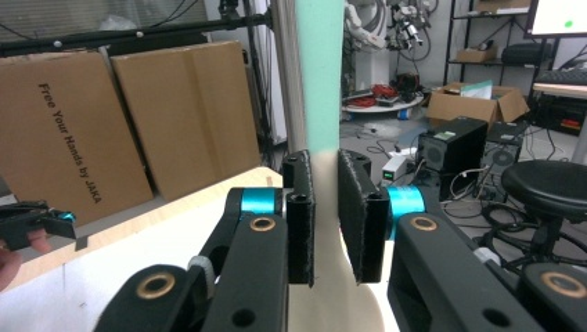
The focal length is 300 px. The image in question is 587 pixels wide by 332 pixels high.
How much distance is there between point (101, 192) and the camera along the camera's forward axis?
5.887 ft

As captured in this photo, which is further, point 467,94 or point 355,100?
point 355,100

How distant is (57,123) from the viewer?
1.570 metres

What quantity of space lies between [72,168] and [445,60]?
10.679 feet

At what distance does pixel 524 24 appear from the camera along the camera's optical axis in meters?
2.416

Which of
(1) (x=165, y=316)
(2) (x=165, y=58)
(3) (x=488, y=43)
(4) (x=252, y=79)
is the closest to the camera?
(1) (x=165, y=316)

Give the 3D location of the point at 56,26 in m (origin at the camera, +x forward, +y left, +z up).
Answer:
(1.679, 1.331, 0.780)

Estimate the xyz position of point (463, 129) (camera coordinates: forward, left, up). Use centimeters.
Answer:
(159.7, -90.6, 19.4)

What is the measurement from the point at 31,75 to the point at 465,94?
9.318 ft

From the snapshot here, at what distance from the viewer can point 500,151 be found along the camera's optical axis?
1.456m

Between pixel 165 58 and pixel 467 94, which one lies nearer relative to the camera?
pixel 165 58

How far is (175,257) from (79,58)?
5.115ft

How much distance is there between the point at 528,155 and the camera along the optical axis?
1.975 metres

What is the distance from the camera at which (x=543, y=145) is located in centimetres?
207.5

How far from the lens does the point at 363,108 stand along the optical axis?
2.887 m

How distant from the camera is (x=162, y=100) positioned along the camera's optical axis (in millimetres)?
1775

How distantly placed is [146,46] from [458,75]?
9.230 feet
